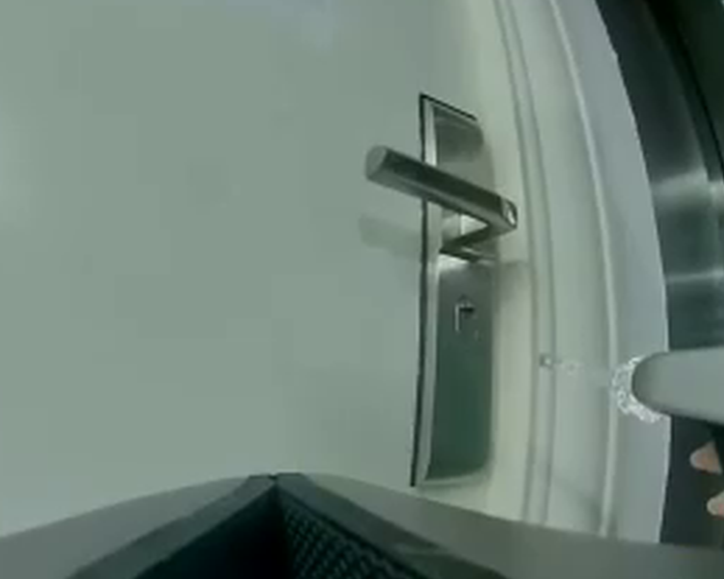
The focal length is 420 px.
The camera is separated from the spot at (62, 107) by 21.6 cm.
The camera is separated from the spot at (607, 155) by 47.2 cm.
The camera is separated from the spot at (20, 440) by 17.9 cm.
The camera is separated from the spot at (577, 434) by 34.0 cm.
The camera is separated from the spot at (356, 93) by 34.0 cm.
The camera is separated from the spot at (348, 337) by 29.5 cm.
